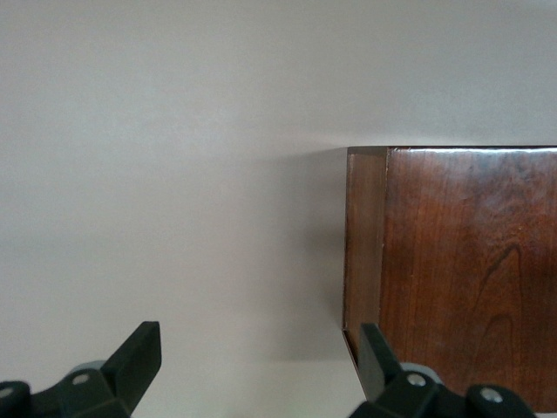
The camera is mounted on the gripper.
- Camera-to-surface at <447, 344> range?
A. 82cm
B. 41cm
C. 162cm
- B
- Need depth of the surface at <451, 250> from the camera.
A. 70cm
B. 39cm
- B
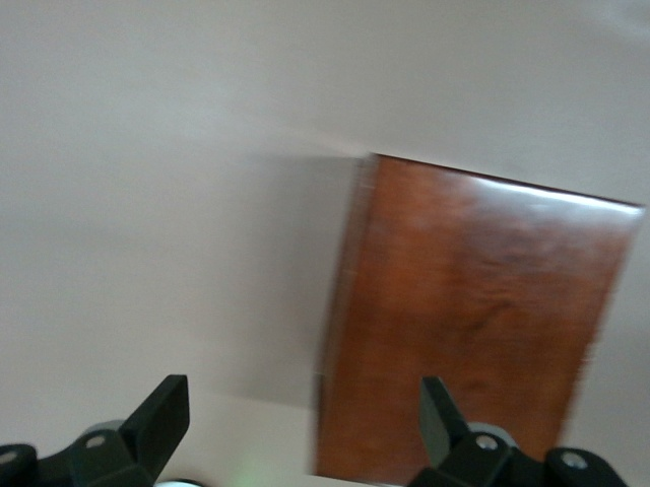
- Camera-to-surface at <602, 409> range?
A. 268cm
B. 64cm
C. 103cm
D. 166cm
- B
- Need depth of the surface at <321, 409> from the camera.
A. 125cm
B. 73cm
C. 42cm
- C
